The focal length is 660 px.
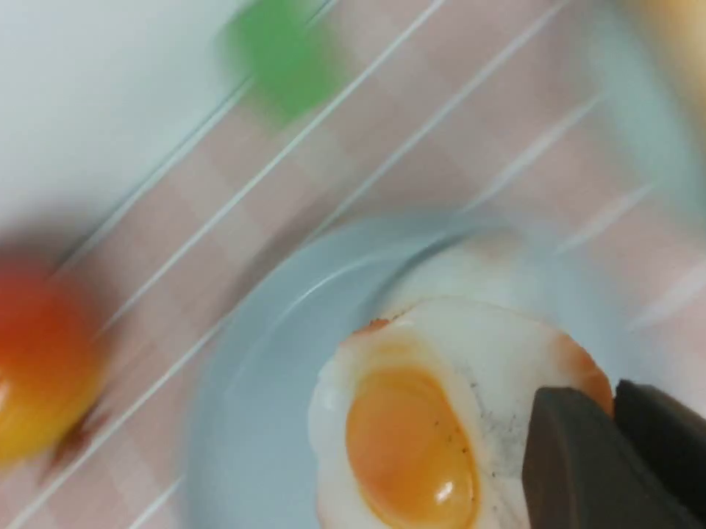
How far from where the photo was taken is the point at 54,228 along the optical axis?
0.326m

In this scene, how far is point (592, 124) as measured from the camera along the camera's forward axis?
0.301 meters

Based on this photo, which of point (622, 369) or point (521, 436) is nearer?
point (521, 436)

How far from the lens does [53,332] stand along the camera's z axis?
0.289 meters

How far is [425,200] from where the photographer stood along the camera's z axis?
0.302 meters

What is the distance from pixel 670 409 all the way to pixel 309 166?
239 millimetres

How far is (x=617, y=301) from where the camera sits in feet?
0.901

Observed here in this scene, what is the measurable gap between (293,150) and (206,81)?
5.4cm

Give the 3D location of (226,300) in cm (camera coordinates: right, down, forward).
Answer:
(-5.9, 1.7, 31.0)

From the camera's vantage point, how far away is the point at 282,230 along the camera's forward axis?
31.8cm

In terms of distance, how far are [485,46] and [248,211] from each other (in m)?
0.137

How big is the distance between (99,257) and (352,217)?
0.434 ft

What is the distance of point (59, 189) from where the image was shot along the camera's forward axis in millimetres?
312

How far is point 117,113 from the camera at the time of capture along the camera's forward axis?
30.4cm

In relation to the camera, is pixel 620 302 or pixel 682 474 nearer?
pixel 682 474

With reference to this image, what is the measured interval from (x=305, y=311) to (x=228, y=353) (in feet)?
0.127

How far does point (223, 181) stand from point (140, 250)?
0.177ft

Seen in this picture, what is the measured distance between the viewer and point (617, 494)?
0.285 ft

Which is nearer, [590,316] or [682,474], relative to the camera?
[682,474]

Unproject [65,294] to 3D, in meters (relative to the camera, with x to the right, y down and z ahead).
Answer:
(-0.133, 0.014, 0.305)

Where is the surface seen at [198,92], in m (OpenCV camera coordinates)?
(-0.076, -0.084, 0.327)
